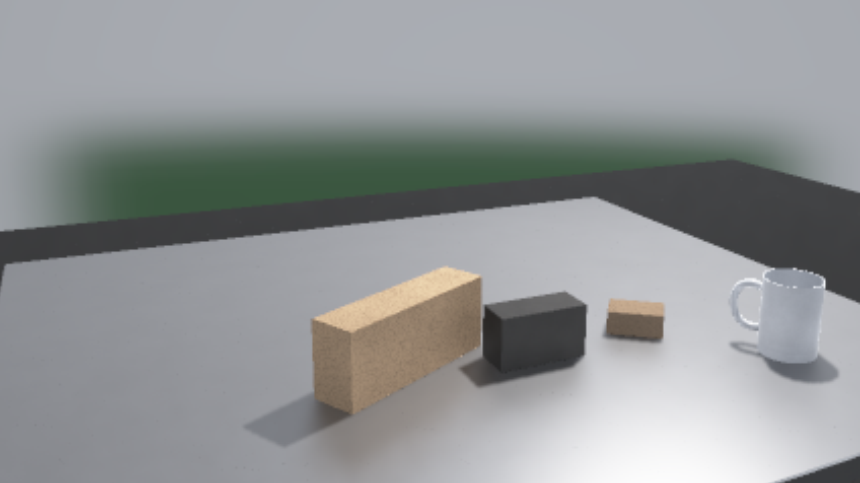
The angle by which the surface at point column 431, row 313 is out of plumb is 0 degrees.
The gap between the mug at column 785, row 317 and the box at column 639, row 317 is 8.3 cm.
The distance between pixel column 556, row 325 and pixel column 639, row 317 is 13.8 cm.
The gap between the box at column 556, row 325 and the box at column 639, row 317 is 6.1 cm.
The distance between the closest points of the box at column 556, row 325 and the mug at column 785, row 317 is 19.9 cm.
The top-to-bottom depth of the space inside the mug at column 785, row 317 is 9.0 cm.
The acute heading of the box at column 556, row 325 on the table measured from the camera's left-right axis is 21 degrees.
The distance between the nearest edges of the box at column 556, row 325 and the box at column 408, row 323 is 2.0 cm.
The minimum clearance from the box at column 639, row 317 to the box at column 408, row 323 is 16.7 cm.
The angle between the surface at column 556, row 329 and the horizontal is 90 degrees.
